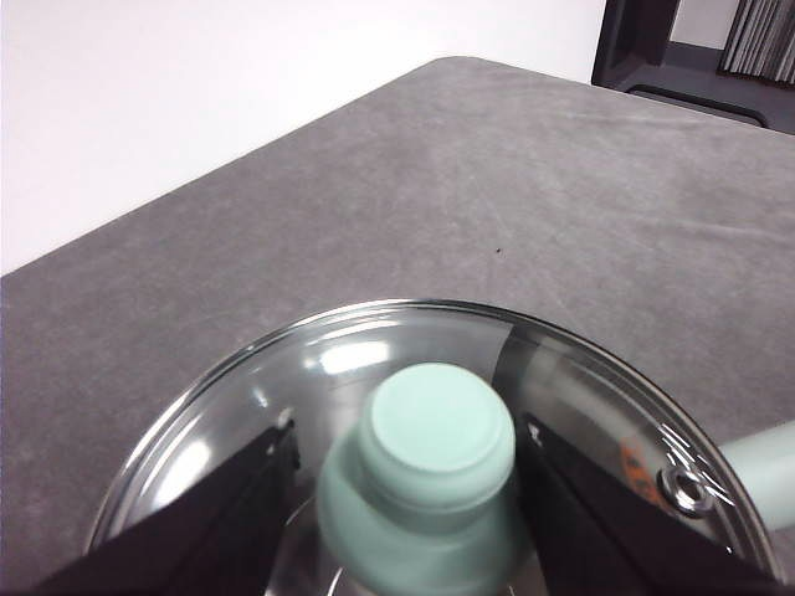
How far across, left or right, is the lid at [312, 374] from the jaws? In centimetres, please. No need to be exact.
3 centimetres left
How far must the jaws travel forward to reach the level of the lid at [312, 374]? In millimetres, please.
53 millimetres
